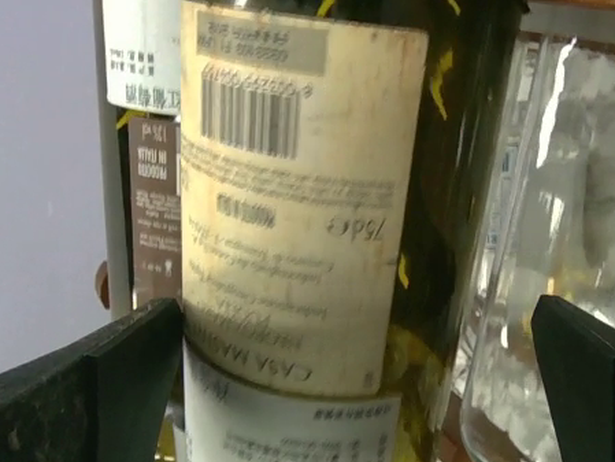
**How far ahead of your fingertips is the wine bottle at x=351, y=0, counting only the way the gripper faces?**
12mm

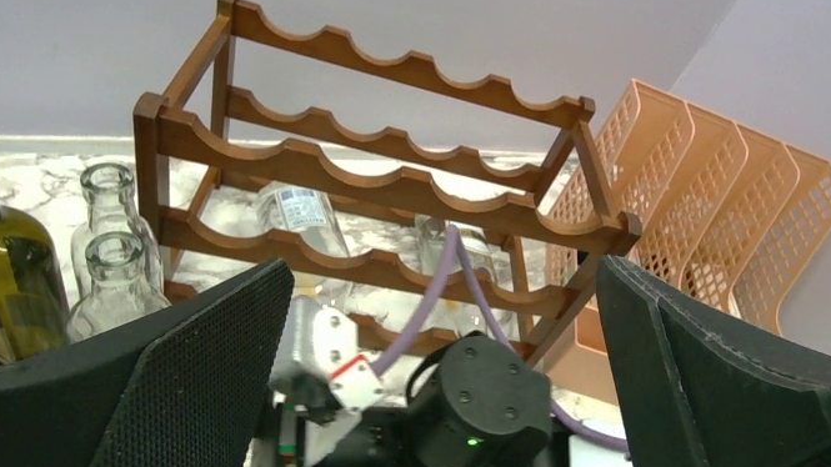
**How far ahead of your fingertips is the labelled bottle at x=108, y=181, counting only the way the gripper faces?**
154mm

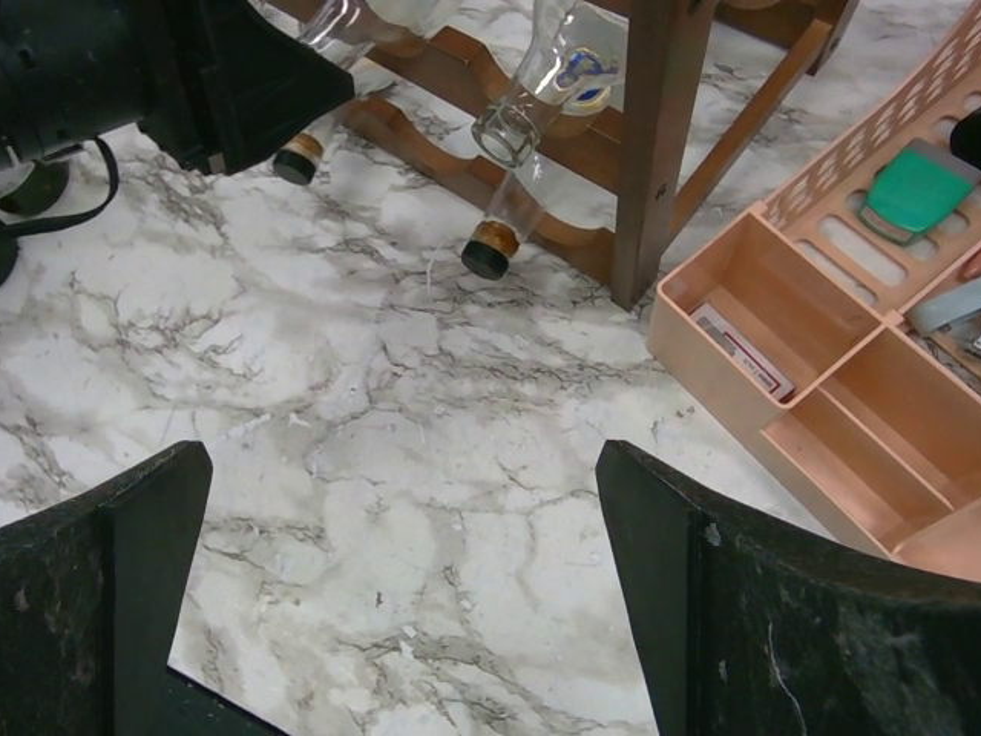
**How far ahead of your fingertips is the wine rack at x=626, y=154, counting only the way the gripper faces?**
161mm

